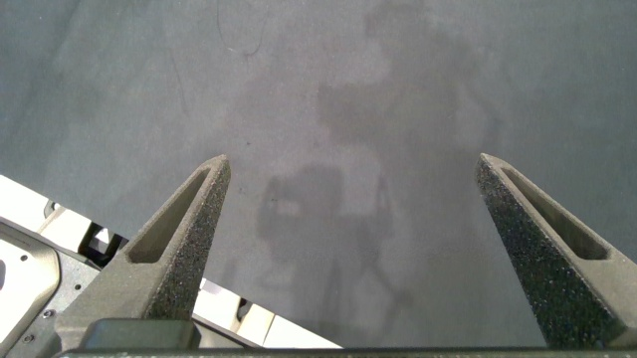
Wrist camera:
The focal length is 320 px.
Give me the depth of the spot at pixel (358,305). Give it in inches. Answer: 12.8 in
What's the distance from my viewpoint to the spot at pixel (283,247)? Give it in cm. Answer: 31.9 cm
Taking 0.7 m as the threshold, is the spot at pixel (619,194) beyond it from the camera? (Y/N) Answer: N
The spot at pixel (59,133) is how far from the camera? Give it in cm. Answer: 30.8 cm
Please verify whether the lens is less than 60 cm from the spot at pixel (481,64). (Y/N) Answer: Y
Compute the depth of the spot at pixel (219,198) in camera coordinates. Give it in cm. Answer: 11.5 cm
